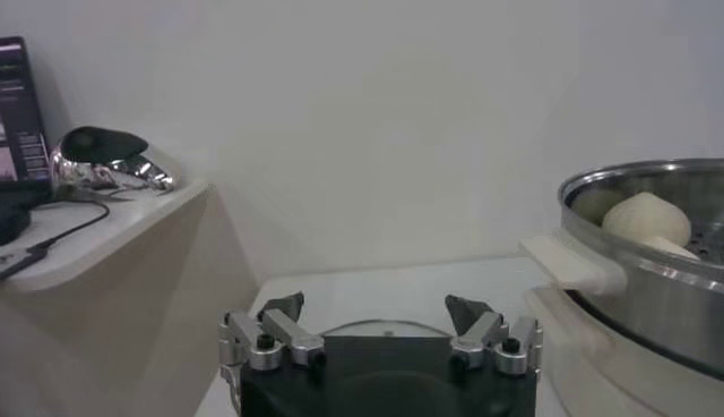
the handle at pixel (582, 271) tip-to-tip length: 7.8 cm
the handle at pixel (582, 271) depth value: 26.9 cm
